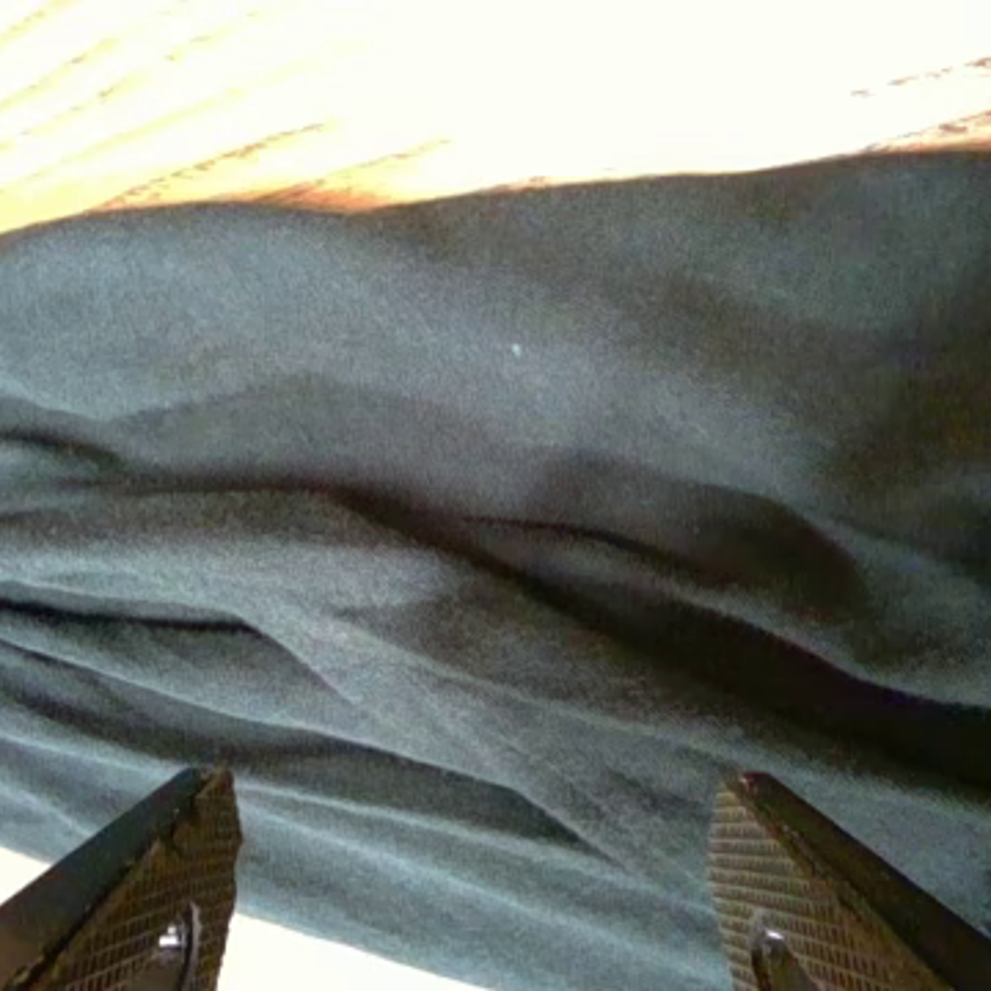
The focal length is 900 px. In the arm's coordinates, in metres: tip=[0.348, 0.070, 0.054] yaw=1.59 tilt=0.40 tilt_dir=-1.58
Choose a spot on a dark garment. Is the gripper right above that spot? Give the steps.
Dark garment: pixel (488, 510)
Going straight down, the gripper lands at: (574, 644)
Offset right in the image ≈ -0.017 m
Offset up in the image ≈ 0.014 m
Image right, in the arm's axes = (cos(yaw), sin(yaw)) = (cos(1.59), sin(1.59)) = (-0.019, 1.000)
Image up, in the arm's axes = (-sin(yaw), cos(yaw)) = (-1.000, -0.019)
Move = offset right * image right + offset up * image up = -0.017 * (-0.019, 1.000) + 0.014 * (-1.000, -0.019) = (-0.014, -0.017) m
Goal = tip + move = (0.348, 0.070) + (-0.014, -0.017) = (0.334, 0.053) m
Length of the move = sqrt((-0.014)^2 + (-0.017)^2) = 0.022 m
Lined up (within 0.02 m)? 0.022 >= 0.02, so no
